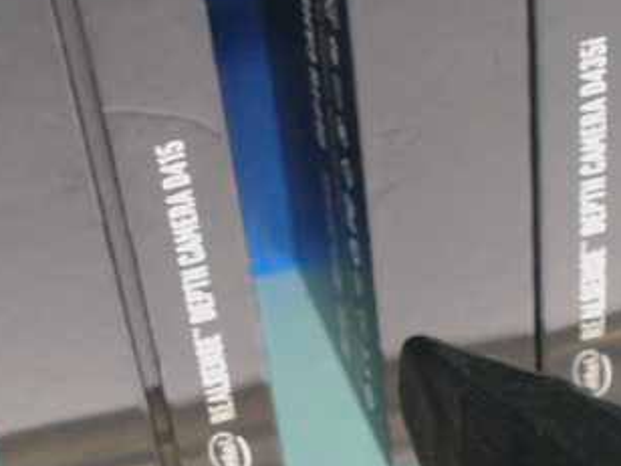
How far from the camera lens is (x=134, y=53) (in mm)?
213

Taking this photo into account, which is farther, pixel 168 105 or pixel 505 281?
pixel 505 281

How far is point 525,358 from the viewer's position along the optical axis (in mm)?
259

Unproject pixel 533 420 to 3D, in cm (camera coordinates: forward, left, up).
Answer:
(12.3, -2.1, -1.8)

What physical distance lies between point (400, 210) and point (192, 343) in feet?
0.15

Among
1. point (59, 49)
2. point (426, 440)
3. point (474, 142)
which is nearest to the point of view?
point (426, 440)

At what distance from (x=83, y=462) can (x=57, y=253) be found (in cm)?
4.7

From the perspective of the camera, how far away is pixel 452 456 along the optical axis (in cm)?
14.4

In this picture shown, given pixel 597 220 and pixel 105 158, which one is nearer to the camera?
pixel 105 158

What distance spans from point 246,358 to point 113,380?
1.02 inches

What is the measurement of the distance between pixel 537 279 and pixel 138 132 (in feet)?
0.28

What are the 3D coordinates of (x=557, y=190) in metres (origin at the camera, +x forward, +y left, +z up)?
(0.245, -0.045, 0.008)

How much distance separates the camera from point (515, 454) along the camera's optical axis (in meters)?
0.12

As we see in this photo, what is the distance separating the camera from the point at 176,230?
0.755 ft

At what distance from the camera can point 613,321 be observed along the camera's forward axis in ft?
0.85

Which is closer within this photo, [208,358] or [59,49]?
[59,49]

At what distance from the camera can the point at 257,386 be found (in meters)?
0.25

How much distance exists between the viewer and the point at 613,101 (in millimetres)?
240

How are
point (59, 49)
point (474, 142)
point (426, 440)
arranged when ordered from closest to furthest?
point (426, 440), point (59, 49), point (474, 142)

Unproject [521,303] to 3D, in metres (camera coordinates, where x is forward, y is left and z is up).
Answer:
(0.253, -0.040, -0.014)

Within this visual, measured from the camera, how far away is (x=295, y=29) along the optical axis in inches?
10.72

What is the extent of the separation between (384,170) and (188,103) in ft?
0.13

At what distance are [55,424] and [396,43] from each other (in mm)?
95
